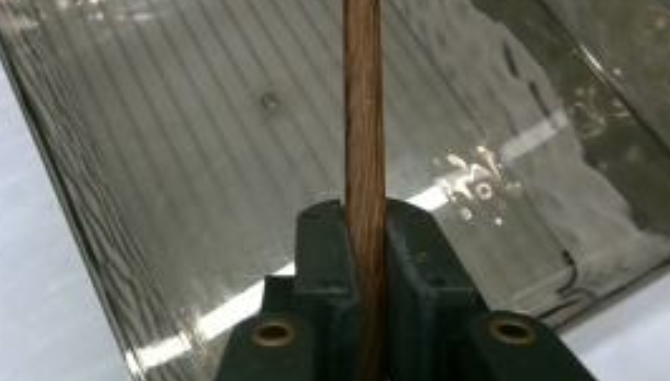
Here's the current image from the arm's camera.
Query: Please report the distance between the lens and the point at [545, 286]. Answer in a sentence.
Result: The point at [545, 286] sits about 8.4 in away.
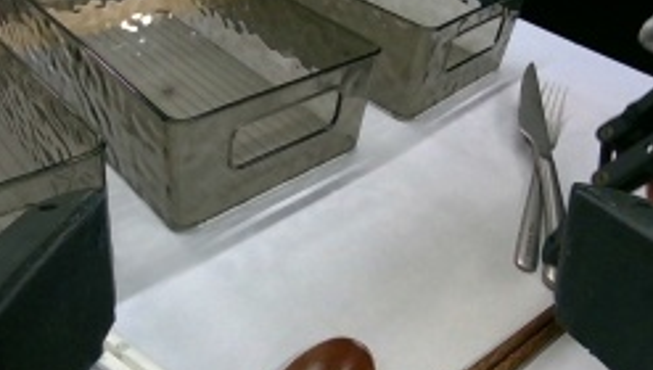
Query: Please report the distance between the lens and the point at [162, 146]. Answer in a sentence.
Result: The point at [162, 146] sits about 11.1 in away.
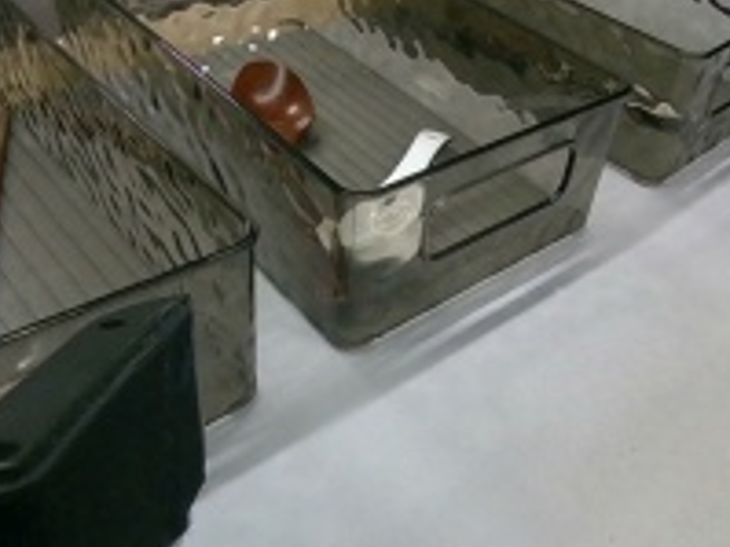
Query: Please report the distance between the lens and the point at [210, 361]. Answer in a sentence.
Result: The point at [210, 361] sits about 10.4 in away.
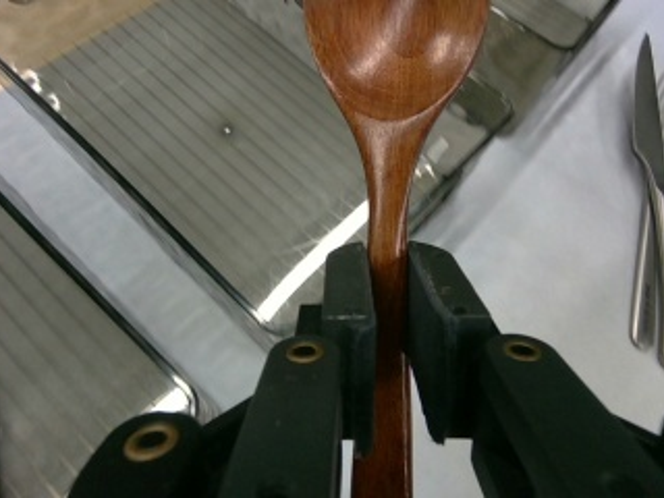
Query: Please report the distance between the lens and the point at [380, 291]. Answer in a sentence.
Result: The point at [380, 291] sits about 3.6 in away.
